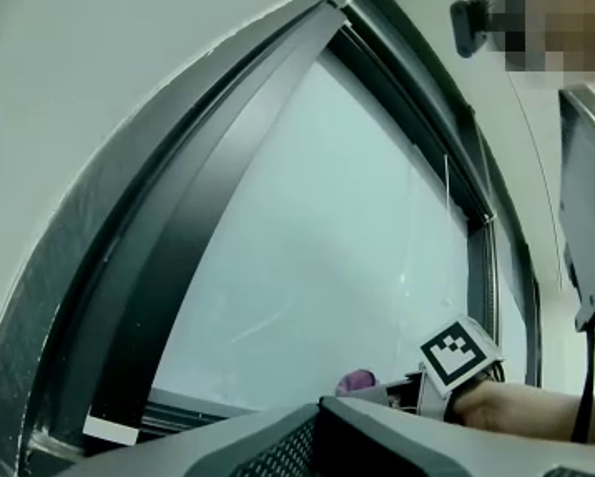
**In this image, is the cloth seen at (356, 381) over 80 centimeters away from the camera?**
No.

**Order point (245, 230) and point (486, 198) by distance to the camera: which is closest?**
Point (245, 230).

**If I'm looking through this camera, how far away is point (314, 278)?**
About 34 centimeters.

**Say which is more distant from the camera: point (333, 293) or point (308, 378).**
Point (333, 293).

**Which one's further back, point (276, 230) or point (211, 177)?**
Point (276, 230).

